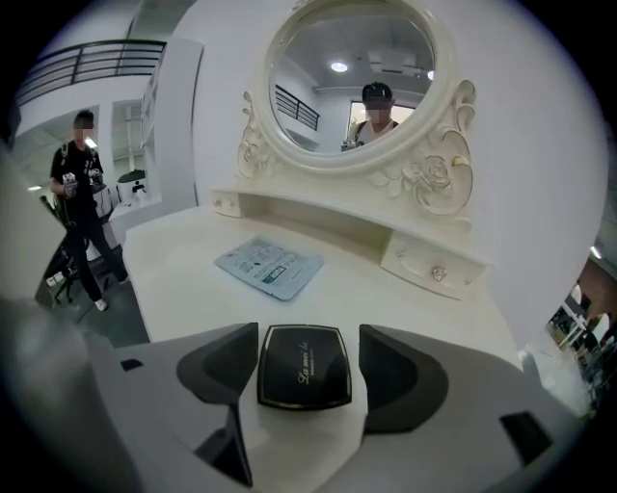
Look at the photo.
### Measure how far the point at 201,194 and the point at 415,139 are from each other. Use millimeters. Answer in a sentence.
In the real scene, the point at 201,194 and the point at 415,139 are separated by 1080 mm, point to point.

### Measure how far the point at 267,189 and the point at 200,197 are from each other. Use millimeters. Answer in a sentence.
In the real scene, the point at 267,189 and the point at 200,197 are separated by 831 mm, point to point.

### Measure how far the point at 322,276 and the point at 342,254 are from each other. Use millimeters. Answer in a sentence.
In the real scene, the point at 322,276 and the point at 342,254 are separated by 84 mm, point to point.

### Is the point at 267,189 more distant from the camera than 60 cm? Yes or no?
no

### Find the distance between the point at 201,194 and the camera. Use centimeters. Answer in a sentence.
The z-distance from the camera to the point at 201,194 is 79.4 cm.

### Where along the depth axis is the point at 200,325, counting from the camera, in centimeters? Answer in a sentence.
The point at 200,325 appears at a camera distance of 12.2 cm.

